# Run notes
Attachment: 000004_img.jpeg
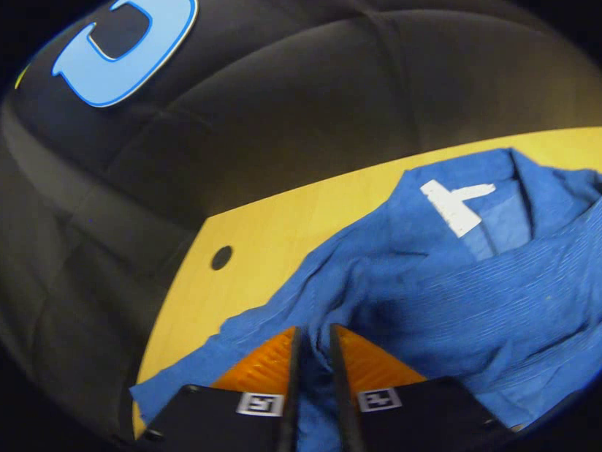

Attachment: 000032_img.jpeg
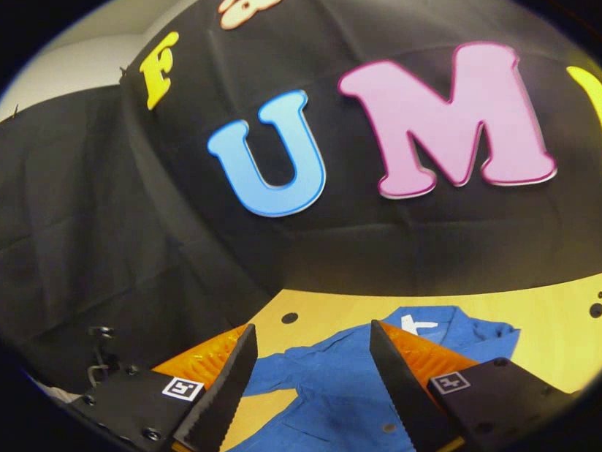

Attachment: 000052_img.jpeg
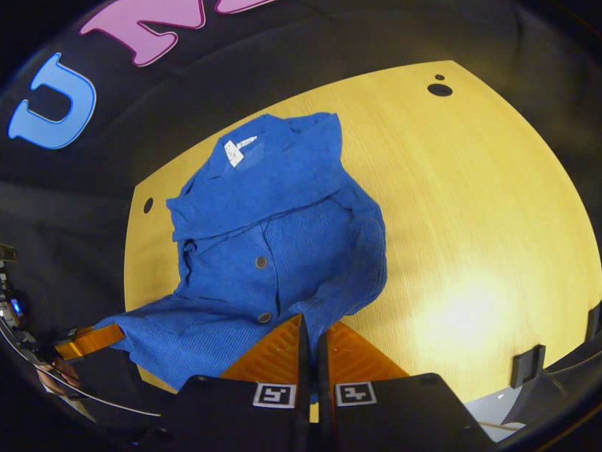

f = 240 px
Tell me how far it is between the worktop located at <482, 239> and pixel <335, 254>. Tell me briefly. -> 22.4 centimetres
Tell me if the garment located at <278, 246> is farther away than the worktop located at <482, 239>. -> yes
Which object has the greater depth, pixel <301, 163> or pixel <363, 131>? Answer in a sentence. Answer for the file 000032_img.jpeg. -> Pixel <301, 163> is further away.
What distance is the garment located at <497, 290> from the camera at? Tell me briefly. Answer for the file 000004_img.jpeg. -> 13.1 centimetres from the camera.
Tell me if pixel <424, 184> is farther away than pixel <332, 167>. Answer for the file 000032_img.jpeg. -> no
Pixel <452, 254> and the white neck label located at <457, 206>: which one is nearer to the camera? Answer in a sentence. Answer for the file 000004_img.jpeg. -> Pixel <452, 254> is the nearer one.
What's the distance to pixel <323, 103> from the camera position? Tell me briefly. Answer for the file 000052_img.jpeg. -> Estimated at 47.8 centimetres.
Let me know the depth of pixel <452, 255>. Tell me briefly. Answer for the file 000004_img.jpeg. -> 17.9 centimetres.
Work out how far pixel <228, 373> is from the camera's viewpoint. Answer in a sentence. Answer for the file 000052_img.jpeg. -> I'd estimate 7.7 centimetres.
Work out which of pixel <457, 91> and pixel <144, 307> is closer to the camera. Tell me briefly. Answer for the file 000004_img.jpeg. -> Closer: pixel <457, 91>
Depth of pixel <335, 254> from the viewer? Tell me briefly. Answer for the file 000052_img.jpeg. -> Maybe 33.9 centimetres.
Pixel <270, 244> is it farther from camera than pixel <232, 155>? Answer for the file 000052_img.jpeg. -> no
